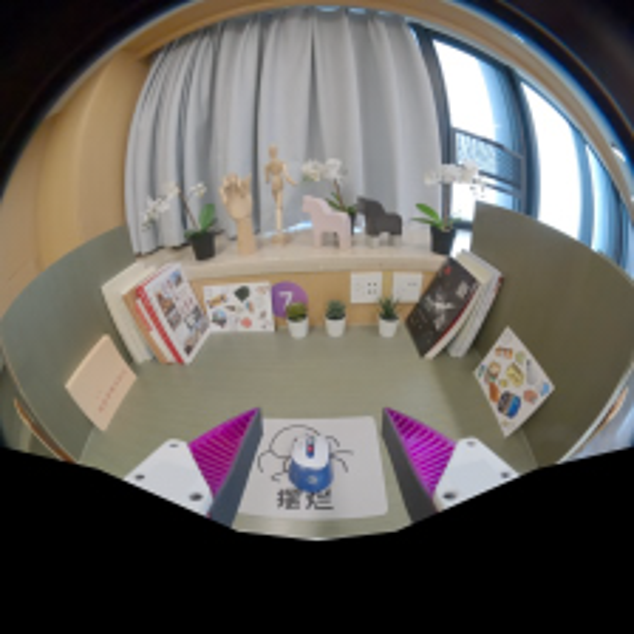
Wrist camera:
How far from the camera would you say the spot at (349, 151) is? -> Looks like 77.6 cm.
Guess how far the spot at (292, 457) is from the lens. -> The spot at (292, 457) sits about 34.7 cm away.
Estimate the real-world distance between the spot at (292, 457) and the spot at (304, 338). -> Estimated: 38.1 cm.
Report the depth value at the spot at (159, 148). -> 69.3 cm or so.
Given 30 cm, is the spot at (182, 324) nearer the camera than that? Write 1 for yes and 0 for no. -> 0
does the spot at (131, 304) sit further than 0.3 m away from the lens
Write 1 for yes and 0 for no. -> 1
